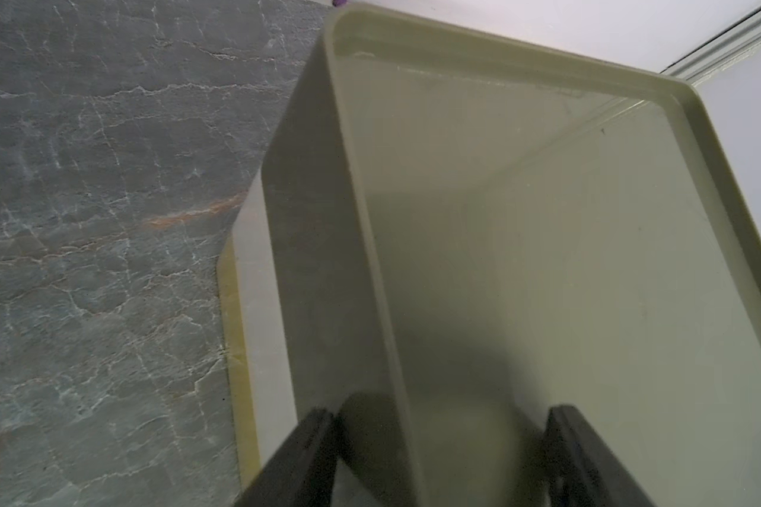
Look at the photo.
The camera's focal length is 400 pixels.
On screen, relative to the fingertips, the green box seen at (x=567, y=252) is higher.
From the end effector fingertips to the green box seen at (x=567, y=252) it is 6 centimeters.
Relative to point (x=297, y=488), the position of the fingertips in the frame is higher.
